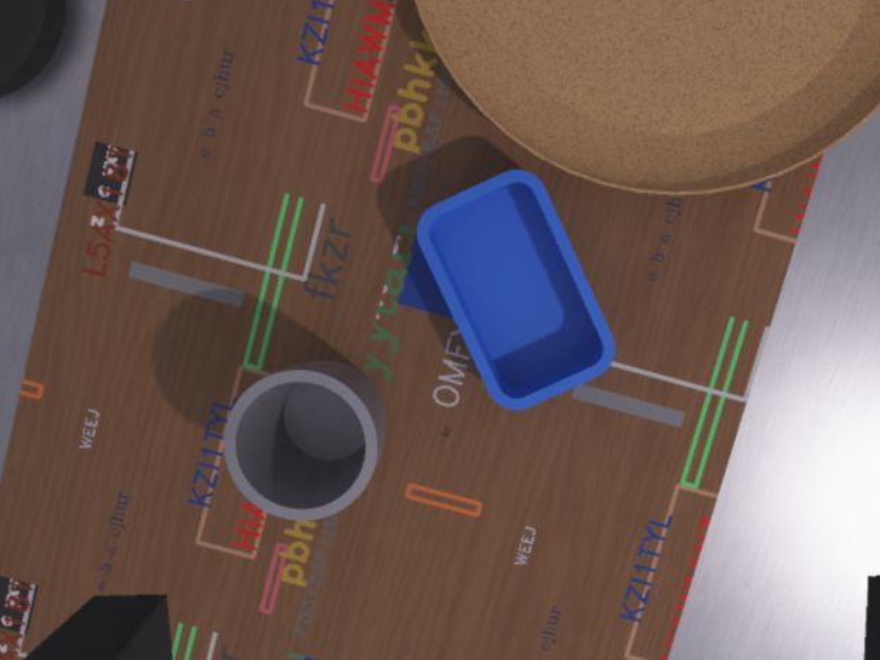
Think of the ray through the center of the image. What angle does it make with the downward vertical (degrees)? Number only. 9
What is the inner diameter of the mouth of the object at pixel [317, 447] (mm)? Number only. 52
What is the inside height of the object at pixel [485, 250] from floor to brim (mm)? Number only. 26
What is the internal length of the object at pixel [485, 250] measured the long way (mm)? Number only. 86
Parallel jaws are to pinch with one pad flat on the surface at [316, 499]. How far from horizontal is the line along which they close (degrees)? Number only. 2
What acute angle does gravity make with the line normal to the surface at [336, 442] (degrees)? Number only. 0
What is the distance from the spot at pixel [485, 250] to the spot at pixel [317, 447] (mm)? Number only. 120
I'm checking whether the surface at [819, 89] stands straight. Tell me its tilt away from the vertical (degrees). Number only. 65
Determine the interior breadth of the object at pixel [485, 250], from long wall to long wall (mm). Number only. 48
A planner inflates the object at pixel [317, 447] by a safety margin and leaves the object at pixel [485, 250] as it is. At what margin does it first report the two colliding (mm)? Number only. 45
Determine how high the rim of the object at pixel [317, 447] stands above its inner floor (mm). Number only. 57
